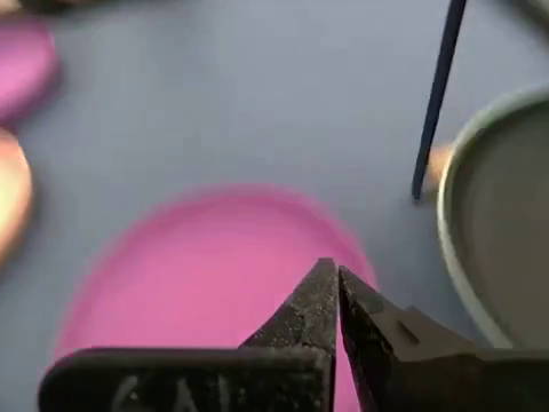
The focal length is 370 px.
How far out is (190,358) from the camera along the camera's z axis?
3.6 cm

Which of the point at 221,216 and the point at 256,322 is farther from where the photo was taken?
the point at 221,216

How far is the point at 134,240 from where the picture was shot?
0.266 meters

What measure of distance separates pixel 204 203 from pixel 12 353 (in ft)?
0.524

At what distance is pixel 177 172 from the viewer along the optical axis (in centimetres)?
32.5

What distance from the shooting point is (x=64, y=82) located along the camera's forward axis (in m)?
0.433

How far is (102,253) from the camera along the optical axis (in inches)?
11.33

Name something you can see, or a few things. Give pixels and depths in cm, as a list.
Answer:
- thin black upright rail (438, 93): 19.4 cm

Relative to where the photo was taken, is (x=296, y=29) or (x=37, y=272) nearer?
(x=37, y=272)

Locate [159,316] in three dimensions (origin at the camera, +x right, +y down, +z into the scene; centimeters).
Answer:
(-7.5, 7.3, 24.7)

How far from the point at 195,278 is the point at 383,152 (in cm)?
17.8

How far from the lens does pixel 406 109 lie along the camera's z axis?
0.326 m

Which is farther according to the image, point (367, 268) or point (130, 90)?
point (130, 90)

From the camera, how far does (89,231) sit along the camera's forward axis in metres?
0.302

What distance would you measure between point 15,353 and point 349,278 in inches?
10.33

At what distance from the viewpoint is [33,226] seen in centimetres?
31.5

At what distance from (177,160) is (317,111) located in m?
0.134

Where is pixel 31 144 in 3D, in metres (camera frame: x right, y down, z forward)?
(-0.240, -0.060, 0.378)
